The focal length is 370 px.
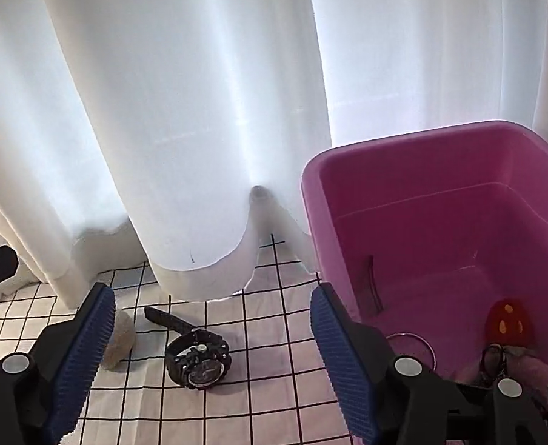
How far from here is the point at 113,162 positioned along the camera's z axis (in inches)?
13.17

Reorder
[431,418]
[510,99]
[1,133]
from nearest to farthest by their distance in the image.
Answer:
[431,418] < [1,133] < [510,99]

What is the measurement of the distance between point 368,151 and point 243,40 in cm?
16.0

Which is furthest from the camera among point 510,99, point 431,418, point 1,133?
point 510,99

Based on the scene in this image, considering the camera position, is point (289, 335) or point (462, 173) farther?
point (289, 335)

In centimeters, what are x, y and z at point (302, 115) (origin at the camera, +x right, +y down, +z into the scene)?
(2.8, -9.6, 33.0)

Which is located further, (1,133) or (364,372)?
(1,133)

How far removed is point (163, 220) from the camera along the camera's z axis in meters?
0.37

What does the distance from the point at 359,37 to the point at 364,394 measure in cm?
34.1

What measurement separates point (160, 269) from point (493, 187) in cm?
38.9

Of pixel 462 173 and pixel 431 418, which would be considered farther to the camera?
pixel 462 173

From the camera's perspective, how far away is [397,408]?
2.86 inches

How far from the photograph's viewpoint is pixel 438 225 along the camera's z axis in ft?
1.25

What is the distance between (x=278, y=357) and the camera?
38.2 cm

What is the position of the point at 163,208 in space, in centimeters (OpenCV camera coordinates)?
(-10.9, -1.3, 35.7)

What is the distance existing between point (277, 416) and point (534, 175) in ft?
1.12

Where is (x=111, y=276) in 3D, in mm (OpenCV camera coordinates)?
(-236, 82, 507)

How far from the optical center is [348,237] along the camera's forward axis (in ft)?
1.22

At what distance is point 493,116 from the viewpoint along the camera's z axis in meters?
0.36

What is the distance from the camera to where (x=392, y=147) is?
33.0 centimetres

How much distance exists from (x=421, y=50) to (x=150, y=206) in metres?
0.32

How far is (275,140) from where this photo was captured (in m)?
0.39

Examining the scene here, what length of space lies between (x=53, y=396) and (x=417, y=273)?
40.9cm
